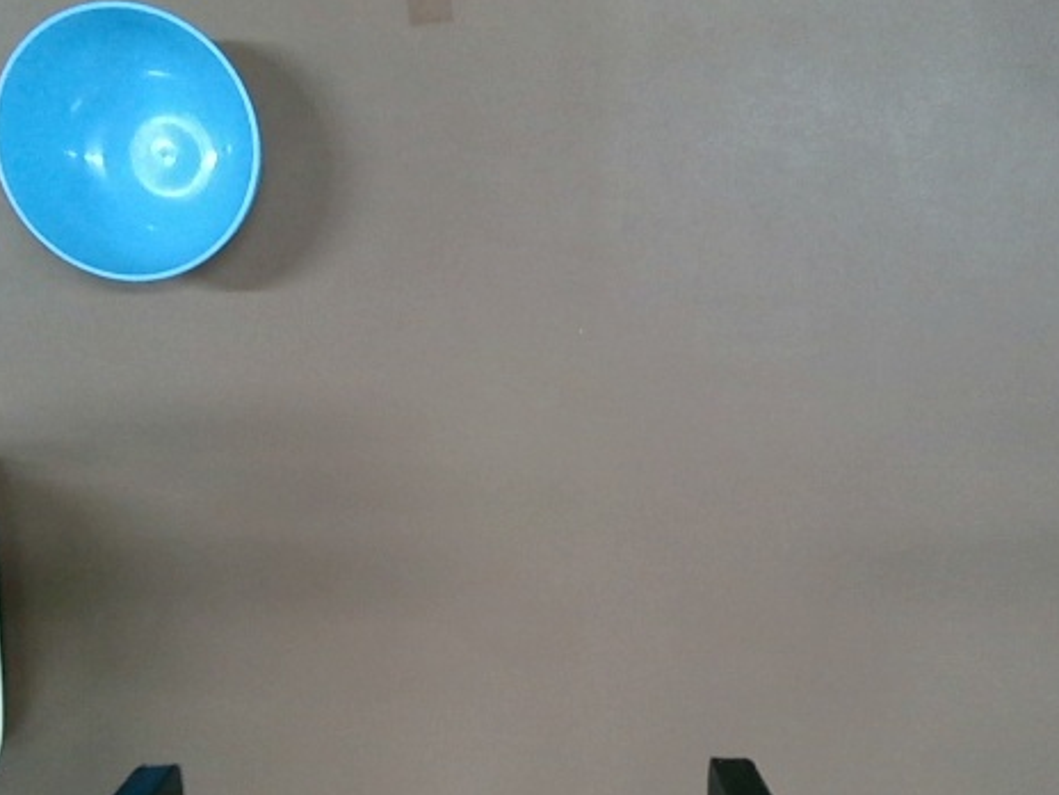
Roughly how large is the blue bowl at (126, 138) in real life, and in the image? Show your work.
Actual size ≈ 13.2 cm
Edges: (33, 232), (217, 48)
Size in pixels = sqrt((217 - 33)^2 + (232 - 48)^2) = 260 px
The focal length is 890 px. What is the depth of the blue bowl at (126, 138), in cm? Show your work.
Distance = focal length * actual size / size in pixels = 890 * 13.2 / 260 = 45.2 cm
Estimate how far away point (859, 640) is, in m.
0.552
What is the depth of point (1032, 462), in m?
0.528
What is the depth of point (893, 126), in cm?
48.6
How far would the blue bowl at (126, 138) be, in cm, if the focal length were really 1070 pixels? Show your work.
Distance = focal length * actual size / size in pixels = 1070 * 13.2 / 260 = 54.3 cm
